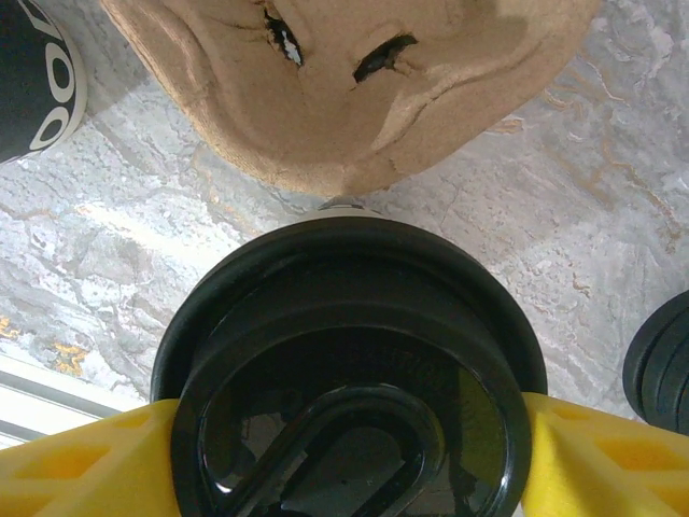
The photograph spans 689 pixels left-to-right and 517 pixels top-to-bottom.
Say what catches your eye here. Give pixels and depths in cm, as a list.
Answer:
- takeout coffee [345,366]: 7.4 cm

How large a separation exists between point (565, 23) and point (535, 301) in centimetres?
14.1

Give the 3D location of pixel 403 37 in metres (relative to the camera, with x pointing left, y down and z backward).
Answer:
(-0.018, -0.070, -0.131)

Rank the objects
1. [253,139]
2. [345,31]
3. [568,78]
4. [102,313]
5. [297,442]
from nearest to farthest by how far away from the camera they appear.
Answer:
[297,442] → [253,139] → [345,31] → [568,78] → [102,313]

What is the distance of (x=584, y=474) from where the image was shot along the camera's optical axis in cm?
6.4

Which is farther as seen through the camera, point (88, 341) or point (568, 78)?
point (88, 341)

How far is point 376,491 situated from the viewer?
0.263 feet

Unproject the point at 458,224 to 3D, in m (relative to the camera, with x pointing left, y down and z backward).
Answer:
(-0.052, -0.016, -0.194)

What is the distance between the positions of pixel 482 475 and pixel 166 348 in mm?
68

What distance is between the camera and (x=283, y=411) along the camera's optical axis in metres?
0.077

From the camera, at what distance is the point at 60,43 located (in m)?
0.153

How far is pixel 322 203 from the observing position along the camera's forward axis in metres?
0.189

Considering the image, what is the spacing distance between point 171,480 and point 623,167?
0.210m

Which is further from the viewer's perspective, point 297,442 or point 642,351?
point 642,351

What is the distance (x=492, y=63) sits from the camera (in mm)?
98

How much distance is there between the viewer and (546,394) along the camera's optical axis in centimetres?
9.7

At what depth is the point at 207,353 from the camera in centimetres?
7.5

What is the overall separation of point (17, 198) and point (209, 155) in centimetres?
8.9
